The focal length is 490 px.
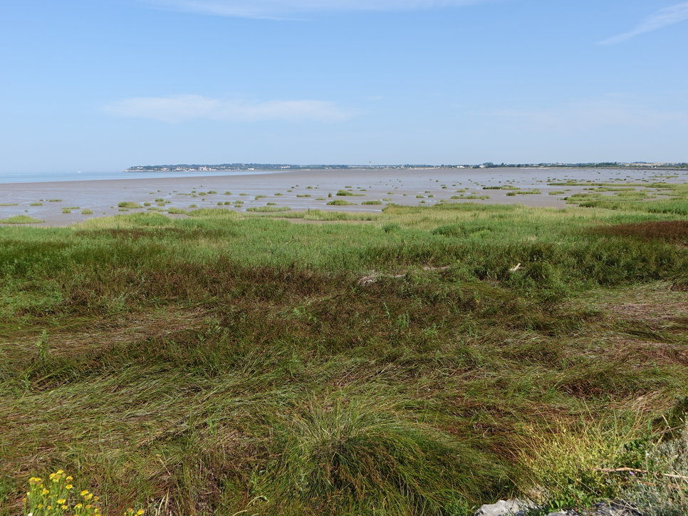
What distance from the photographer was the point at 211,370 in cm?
654

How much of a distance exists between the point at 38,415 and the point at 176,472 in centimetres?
213

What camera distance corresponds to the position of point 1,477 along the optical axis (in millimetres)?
4291

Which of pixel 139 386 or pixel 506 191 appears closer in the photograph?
pixel 139 386

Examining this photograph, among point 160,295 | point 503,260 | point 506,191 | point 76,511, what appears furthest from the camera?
point 506,191

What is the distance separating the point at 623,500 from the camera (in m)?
3.10

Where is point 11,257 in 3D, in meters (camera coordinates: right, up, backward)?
(-8.05, 0.01, -12.22)

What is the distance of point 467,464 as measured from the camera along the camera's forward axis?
4329 millimetres

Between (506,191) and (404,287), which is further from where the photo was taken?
(506,191)

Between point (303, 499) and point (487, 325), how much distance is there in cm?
485

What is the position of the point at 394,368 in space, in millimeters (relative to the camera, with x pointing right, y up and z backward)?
(686, -1489, -6609)

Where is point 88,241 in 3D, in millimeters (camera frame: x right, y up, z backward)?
(-8140, 539, -15961)

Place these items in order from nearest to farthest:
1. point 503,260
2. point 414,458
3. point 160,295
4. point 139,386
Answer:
point 414,458 < point 139,386 < point 160,295 < point 503,260

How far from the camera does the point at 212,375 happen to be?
255 inches

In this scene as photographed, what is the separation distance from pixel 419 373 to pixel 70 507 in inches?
160

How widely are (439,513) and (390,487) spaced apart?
1.43 ft

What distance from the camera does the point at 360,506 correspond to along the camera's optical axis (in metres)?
4.00

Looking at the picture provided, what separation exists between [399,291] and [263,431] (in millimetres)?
5205

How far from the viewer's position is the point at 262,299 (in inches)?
379

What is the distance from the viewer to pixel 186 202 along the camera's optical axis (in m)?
47.2

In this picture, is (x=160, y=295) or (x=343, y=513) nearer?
(x=343, y=513)

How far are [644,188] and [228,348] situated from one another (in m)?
63.3

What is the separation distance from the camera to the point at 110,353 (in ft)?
23.1
